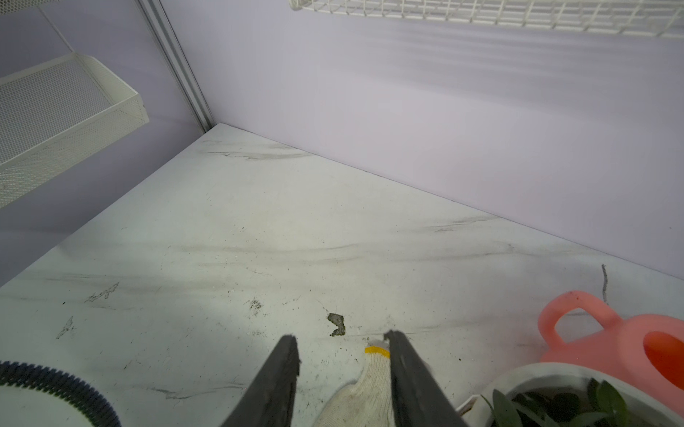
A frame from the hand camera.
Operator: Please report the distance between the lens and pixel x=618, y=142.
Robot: 10.8in.
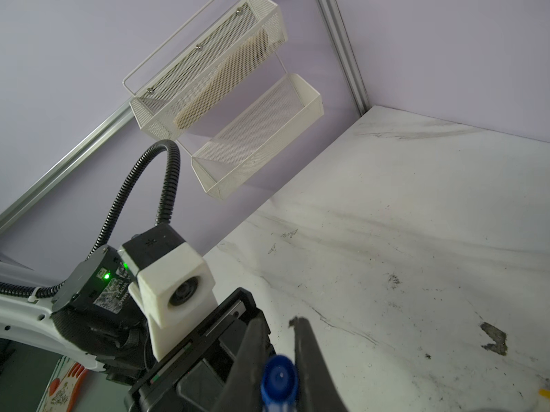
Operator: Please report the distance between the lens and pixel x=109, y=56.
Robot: 18.8in.
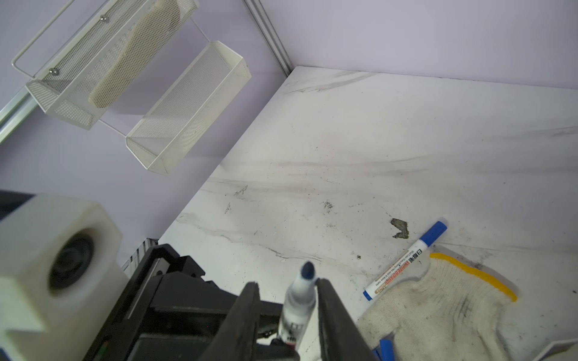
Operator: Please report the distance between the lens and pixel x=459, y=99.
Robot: 13.4in.
